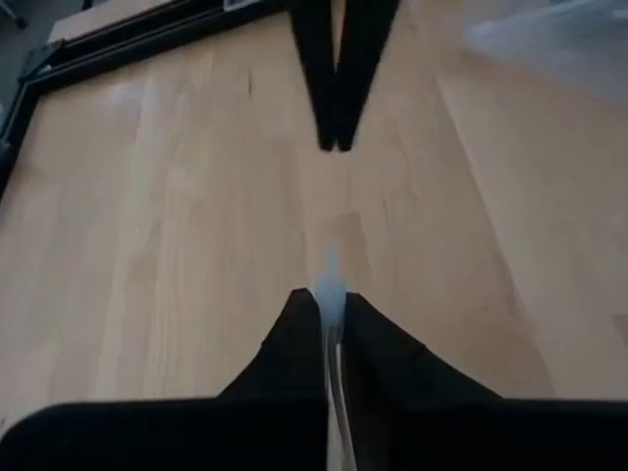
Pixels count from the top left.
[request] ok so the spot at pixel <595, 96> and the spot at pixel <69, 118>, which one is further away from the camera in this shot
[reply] The spot at pixel <69, 118> is the more distant one.
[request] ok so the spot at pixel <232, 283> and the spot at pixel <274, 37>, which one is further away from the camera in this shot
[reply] The spot at pixel <274, 37> is the more distant one.
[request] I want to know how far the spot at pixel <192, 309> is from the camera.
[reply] Its depth is about 32.0 centimeters.
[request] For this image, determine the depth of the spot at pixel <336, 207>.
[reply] Maybe 33.1 centimeters.
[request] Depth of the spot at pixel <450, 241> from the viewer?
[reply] Close to 29.3 centimeters.
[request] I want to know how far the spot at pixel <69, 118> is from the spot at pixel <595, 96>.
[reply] About 53.7 centimeters, straight-line.
